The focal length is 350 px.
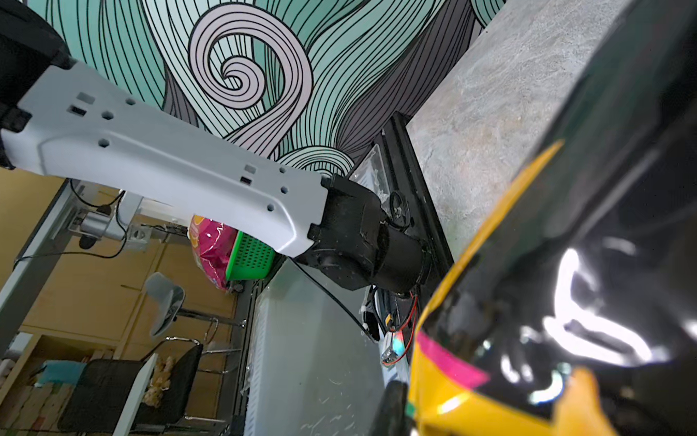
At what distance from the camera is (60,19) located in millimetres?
531

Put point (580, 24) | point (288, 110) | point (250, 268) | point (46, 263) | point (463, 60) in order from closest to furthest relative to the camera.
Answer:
point (580, 24) → point (463, 60) → point (288, 110) → point (46, 263) → point (250, 268)

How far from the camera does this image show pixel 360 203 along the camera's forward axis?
0.332 meters

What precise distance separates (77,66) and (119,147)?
0.060m

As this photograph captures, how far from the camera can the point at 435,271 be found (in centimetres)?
37.0

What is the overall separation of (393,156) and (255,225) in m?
0.301

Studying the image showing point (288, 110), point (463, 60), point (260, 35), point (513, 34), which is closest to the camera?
point (513, 34)

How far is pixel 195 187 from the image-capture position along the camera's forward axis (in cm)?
28.1

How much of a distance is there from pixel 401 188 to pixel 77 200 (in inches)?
24.79

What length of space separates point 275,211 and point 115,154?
0.107 m

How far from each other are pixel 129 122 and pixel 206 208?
0.073 metres

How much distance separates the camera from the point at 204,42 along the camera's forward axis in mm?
540

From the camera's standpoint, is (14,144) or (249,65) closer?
(14,144)

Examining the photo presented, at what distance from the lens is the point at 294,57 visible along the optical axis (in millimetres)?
552

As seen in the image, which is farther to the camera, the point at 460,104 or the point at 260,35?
the point at 260,35

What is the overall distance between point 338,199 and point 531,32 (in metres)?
0.300

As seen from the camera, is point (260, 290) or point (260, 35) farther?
point (260, 290)

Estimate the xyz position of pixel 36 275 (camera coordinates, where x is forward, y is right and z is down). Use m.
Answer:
(0.690, -0.503, 0.085)

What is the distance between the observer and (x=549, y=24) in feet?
1.173

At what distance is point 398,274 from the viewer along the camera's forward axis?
365mm

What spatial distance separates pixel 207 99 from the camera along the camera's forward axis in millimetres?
594

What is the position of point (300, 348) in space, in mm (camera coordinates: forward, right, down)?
(597, -69, 195)

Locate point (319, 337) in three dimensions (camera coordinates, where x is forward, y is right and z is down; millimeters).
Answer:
(555, -37, 167)
